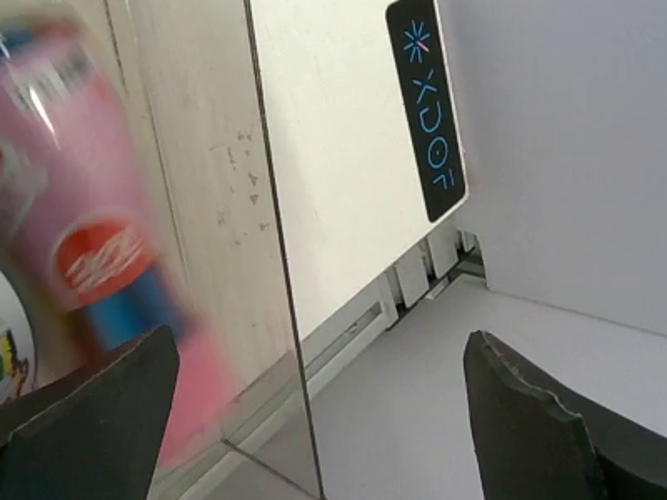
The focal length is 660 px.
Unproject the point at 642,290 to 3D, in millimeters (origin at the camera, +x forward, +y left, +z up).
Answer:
(328, -158, -21)

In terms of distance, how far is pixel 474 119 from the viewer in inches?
13.51

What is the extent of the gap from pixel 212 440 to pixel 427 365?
13.8cm

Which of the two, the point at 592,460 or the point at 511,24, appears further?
the point at 511,24

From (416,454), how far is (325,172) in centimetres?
14.0

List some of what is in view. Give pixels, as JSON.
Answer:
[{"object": "pink tube", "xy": [87, 247]}]

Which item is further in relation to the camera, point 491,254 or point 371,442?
point 491,254

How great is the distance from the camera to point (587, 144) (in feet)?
1.007

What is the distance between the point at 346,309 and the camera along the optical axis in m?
0.331

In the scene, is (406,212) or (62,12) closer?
(62,12)

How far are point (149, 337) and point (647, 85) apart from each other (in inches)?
9.30

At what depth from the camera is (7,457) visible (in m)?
0.077

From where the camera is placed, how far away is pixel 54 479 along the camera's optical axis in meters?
0.088

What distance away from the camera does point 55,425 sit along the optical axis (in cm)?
8.9

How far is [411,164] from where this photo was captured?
1.056 ft

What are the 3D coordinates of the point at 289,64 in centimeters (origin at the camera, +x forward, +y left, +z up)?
(25.7, 1.7, 7.2)

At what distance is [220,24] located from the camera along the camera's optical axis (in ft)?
0.756

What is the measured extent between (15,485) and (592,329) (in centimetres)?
32.8
